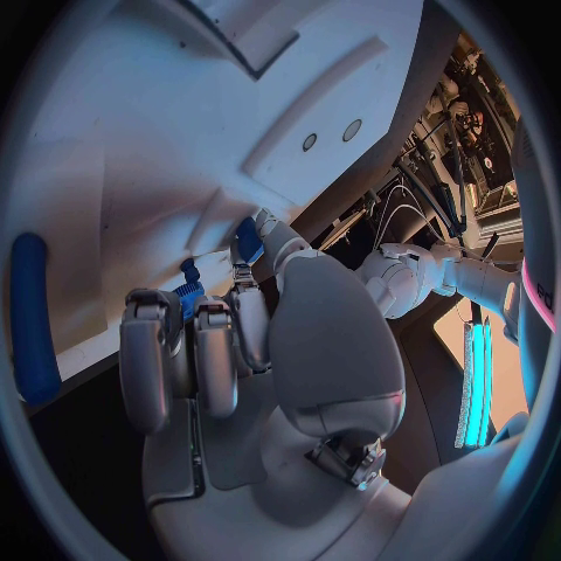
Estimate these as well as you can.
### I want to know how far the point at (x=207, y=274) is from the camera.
183 millimetres

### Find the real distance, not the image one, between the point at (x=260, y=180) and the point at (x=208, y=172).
37 millimetres

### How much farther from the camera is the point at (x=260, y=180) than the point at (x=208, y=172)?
26 millimetres

